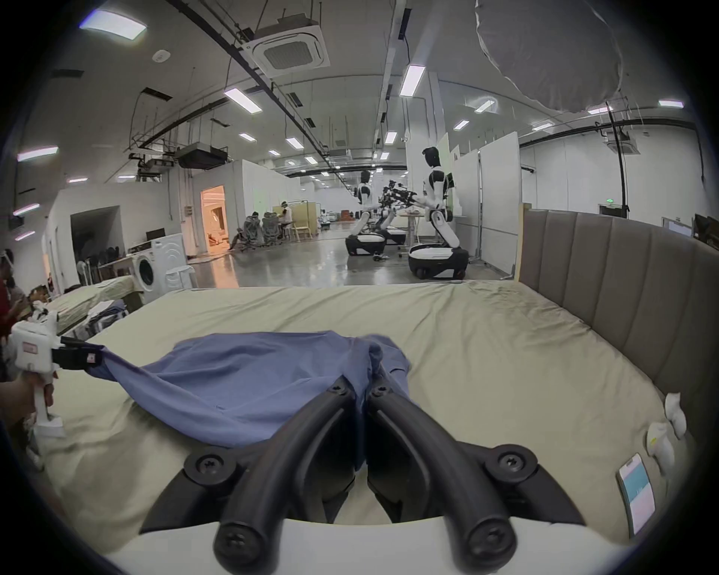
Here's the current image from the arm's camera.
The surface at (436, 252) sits 232.6cm from the camera.
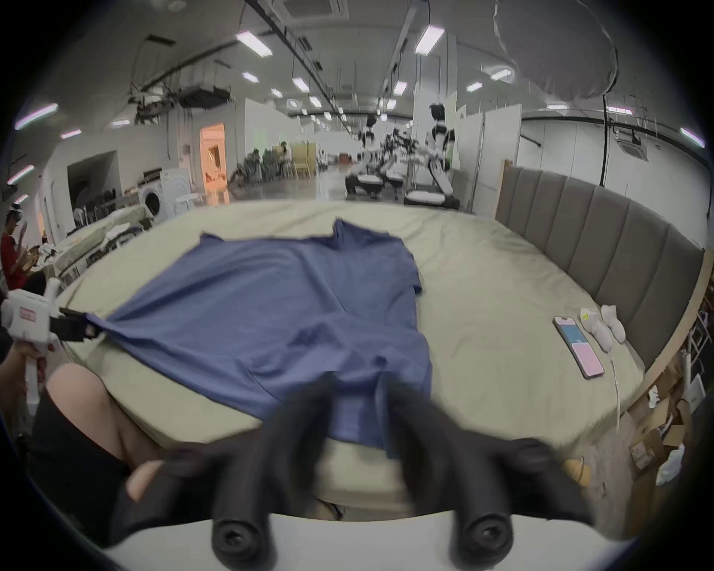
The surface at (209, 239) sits 54.0cm from the camera.
